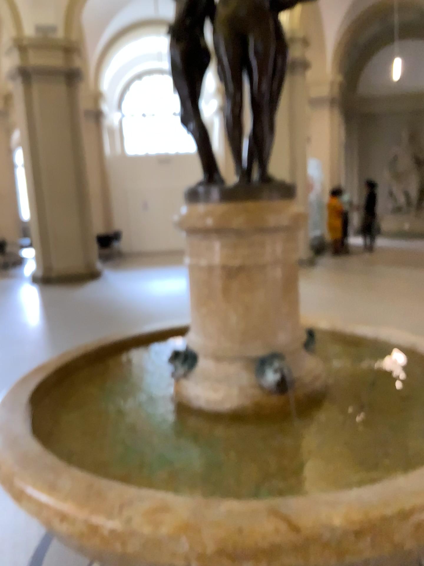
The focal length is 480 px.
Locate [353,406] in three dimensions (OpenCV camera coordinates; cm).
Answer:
(53, 47, 182)

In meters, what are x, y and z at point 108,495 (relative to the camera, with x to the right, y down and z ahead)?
(-0.26, 0.53, 1.20)

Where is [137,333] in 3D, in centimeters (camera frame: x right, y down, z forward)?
(-43, 30, 274)

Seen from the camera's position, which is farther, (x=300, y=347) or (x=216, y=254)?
(x=300, y=347)

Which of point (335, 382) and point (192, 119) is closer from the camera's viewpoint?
point (192, 119)

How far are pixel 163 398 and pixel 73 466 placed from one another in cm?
72

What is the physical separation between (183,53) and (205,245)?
0.70 m

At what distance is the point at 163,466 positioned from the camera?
1.60 m

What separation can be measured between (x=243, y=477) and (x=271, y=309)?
1.94ft

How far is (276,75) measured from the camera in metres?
1.87

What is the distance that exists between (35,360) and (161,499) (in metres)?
1.72

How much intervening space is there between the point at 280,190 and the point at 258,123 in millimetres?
271

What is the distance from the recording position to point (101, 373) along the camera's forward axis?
233 cm

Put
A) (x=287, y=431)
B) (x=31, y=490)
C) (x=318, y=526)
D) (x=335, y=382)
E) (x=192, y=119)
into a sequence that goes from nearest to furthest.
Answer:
(x=318, y=526) < (x=31, y=490) < (x=287, y=431) < (x=192, y=119) < (x=335, y=382)

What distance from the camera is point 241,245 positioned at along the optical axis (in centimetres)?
171

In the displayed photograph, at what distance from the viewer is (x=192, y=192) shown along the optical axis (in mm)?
1810

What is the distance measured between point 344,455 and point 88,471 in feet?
2.64

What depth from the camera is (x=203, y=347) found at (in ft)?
6.03

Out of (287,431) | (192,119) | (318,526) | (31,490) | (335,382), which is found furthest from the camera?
(335,382)

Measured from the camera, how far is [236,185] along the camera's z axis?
70.0 inches

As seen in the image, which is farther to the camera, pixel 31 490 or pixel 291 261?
pixel 291 261

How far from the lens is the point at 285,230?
1736mm

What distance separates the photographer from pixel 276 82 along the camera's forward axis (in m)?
1.88
